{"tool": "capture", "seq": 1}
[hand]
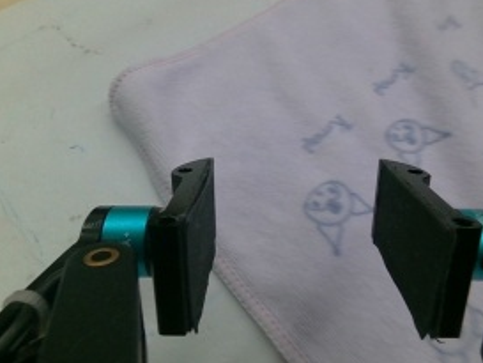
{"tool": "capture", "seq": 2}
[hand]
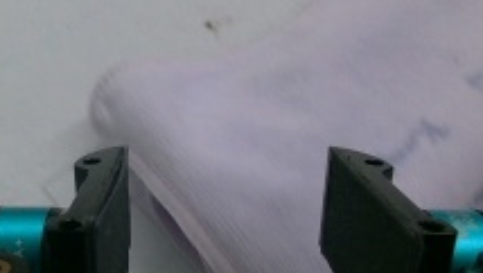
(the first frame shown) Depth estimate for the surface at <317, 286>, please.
roughly 143 millimetres
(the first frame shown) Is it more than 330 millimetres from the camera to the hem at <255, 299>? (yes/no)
no
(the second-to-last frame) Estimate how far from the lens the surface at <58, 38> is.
roughly 212 millimetres
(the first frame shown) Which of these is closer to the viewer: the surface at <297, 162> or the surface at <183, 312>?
the surface at <183, 312>
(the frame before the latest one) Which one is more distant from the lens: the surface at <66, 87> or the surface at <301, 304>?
the surface at <66, 87>
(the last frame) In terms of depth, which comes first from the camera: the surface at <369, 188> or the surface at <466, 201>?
the surface at <369, 188>
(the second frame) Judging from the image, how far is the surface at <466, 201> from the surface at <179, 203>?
roughly 88 millimetres
